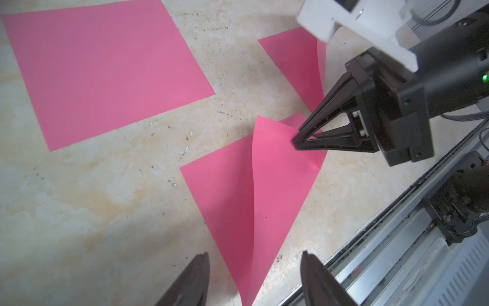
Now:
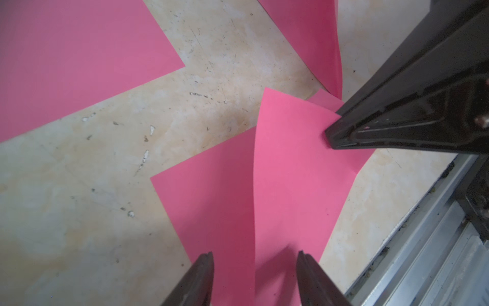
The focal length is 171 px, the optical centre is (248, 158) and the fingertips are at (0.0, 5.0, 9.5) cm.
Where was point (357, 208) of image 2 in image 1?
[336, 202]
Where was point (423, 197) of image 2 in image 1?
[394, 201]
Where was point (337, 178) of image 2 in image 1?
[302, 169]
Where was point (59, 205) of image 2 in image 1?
[132, 174]
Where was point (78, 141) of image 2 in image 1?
[146, 136]
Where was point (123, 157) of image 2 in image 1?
[172, 149]
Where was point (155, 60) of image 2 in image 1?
[196, 89]
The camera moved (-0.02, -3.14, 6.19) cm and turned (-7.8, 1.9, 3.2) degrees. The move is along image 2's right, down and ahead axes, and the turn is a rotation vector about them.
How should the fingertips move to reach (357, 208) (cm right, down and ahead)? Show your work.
In image 1: (336, 202)
Lens distortion: small
Corrected for the turn = (336, 202) rotated by (7.8, -1.9, -3.2) degrees = (329, 173)
Shift in y = 173 − 208 = -35 px
Pixels from centre = 173 − 158 = 15 px
Depth = (focal length × move down − pixels from centre × move ahead) / shift = (171 × (-3.14) − 15 × 6.19) / (-35) = (-536.94 − 92.85) / (-35) = -629.79 / (-35) = 18.0 cm
Right of the camera ≈ 11.4 cm
Down from the camera ≈ 4.8 cm
From the fingertips = (right, down, depth) − fingertips = (11.4, 4.8, 18.0) − (0.0, 5.0, 9.5) = (11.4, -0.2, 8.5) cm
Between the fingers? no
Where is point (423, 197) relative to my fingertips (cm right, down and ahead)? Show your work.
In image 1: (394, 201)
Lens distortion: small
Corrected for the turn = (394, 201) rotated by (7.8, -1.9, -3.2) degrees = (383, 169)
Shift in x = 383 − 423 = -40 px
Pixels from centre = 383 − 248 = 135 px
Depth = (focal length × move right − pixels from centre × move ahead) / shift = (171 × (-0.02) − 135 × 6.19) / (-40) = (-3.42 − 835.65) / (-40) = -839.07 / (-40) = 21.0 cm
Right of the camera ≈ 21.6 cm
Down from the camera ≈ 4.3 cm
From the fingertips = (right, down, depth) − fingertips = (21.6, 4.3, 21.0) − (0.0, 5.0, 9.5) = (21.6, -0.7, 11.5) cm
Between the fingers? no
